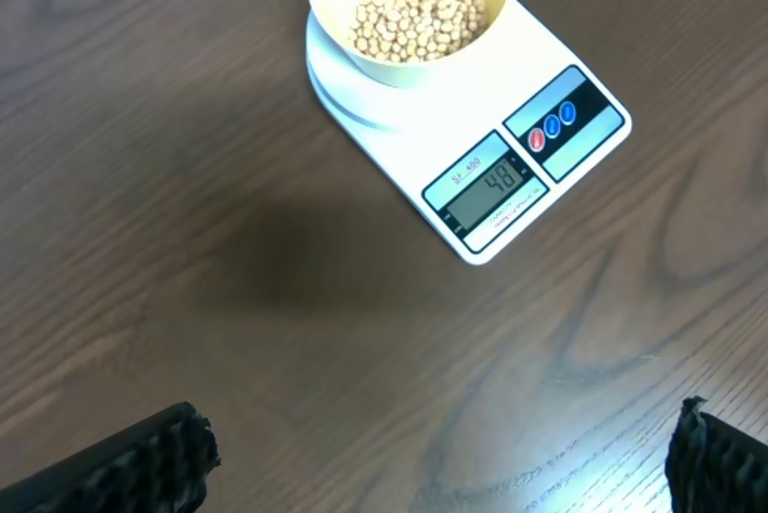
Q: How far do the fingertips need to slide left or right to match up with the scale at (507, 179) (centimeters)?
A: 4.3 cm to the right
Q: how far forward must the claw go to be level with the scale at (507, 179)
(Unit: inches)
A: about 9.6 in
